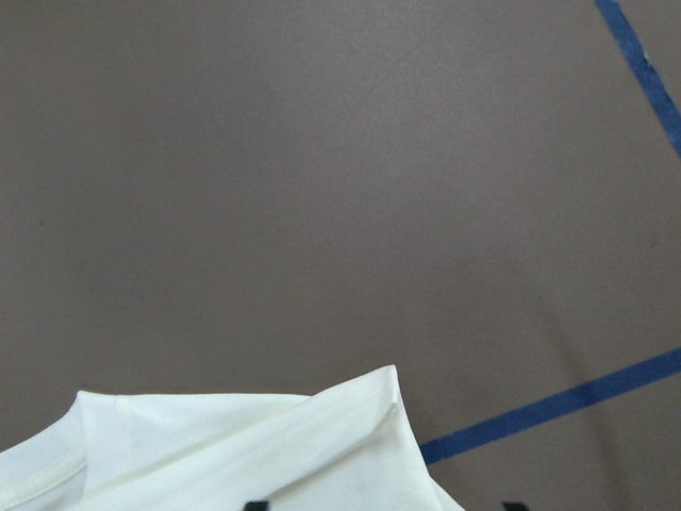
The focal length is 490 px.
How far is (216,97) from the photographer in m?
0.28

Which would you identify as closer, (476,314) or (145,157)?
(476,314)

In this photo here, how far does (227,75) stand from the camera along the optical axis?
27.7 centimetres

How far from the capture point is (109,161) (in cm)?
28.0

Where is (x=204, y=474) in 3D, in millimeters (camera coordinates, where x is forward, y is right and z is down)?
(245, -68, 110)

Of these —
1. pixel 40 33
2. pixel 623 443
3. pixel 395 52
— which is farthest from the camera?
pixel 40 33

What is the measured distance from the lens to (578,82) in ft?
0.81

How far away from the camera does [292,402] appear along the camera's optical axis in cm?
24.2

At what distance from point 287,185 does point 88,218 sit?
0.12 meters

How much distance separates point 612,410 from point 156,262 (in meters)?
0.24

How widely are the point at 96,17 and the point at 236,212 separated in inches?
6.06

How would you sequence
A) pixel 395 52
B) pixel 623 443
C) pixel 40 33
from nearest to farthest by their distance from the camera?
pixel 623 443 → pixel 395 52 → pixel 40 33

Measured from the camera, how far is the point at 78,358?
26.5 cm

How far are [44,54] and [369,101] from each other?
0.20 m

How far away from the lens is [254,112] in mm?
271

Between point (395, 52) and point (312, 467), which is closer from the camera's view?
point (312, 467)

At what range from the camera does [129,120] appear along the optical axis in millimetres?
281

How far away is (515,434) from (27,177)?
29.9 centimetres

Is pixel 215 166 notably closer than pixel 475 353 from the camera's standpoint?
No

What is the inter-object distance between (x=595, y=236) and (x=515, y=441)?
0.340ft

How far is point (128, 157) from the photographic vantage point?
0.28m

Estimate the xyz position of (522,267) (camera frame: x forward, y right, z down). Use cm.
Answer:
(23.8, 8.8, 0.7)

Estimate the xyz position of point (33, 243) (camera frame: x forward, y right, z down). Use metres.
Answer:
(0.280, -0.175, -0.006)
